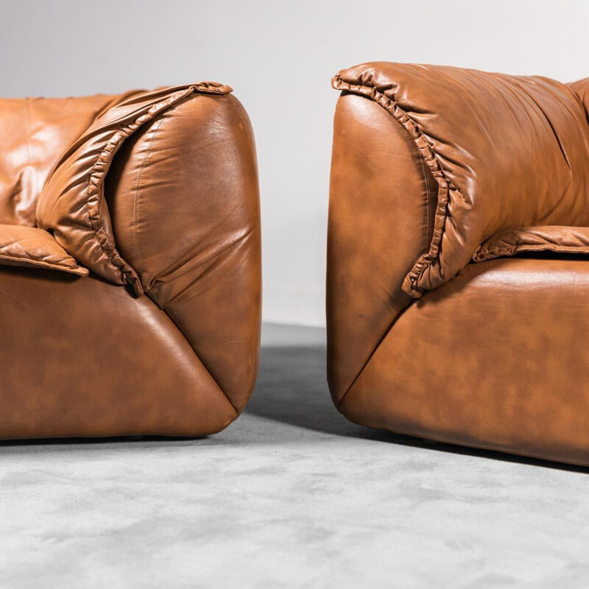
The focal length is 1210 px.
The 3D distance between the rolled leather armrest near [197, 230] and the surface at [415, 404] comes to 51 centimetres.
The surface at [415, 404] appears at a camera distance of 224 centimetres.
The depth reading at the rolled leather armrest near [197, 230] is 223 centimetres.
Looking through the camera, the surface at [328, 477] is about 209 centimetres away.
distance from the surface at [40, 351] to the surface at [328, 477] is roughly 57 centimetres
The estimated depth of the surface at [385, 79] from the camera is 220 centimetres.
